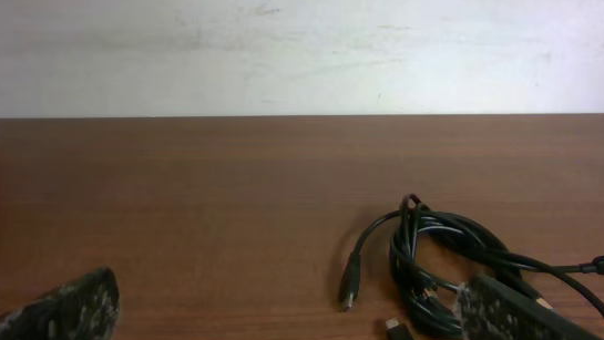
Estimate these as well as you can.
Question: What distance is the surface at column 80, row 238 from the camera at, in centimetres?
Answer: 36 centimetres

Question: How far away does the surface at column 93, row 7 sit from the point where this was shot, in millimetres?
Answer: 530 millimetres

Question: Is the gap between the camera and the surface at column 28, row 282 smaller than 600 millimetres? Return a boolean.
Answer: true

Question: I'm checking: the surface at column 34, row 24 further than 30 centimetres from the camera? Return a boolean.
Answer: true

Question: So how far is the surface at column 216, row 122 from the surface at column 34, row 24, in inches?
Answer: 12 inches

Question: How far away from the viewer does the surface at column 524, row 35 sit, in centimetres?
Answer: 56 centimetres

